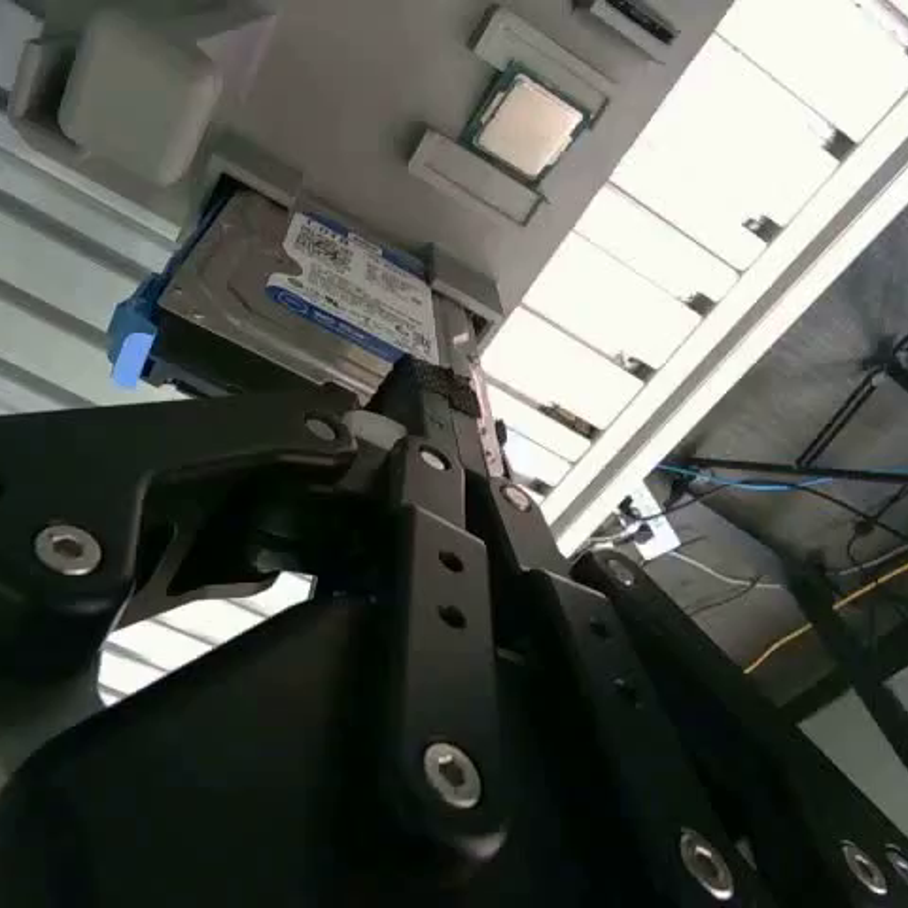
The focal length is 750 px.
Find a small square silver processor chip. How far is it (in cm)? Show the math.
Position in the image: (526, 131)
Edge pixels: (491, 104), (562, 150)
Apparent size = sqrt((562 - 491)^2 + (150 - 104)^2) = 85 px
Real size: about 3.3 cm
Depth = focal length * real size / apparent size = 750 * 3.3 / 85 = 29.1 cm
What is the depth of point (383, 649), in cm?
8.0
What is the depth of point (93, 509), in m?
0.077
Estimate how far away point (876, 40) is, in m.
0.281
